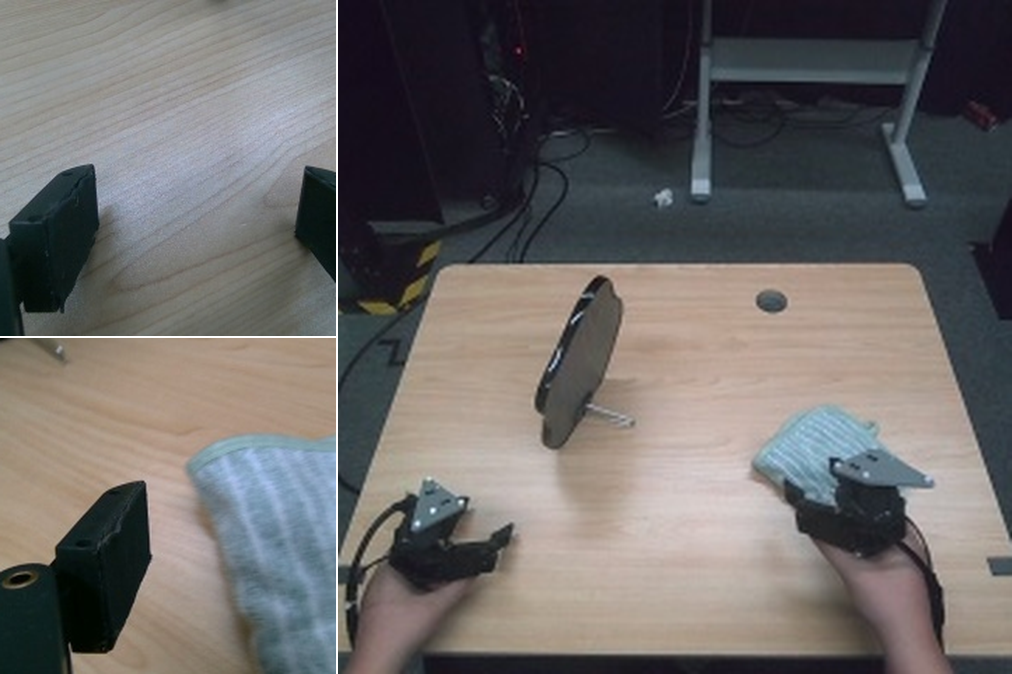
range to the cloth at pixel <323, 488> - 153 mm
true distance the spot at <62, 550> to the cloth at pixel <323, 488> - 121 mm
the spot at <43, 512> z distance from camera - 210 mm
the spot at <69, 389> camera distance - 273 mm
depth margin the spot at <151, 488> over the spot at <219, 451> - 37 mm
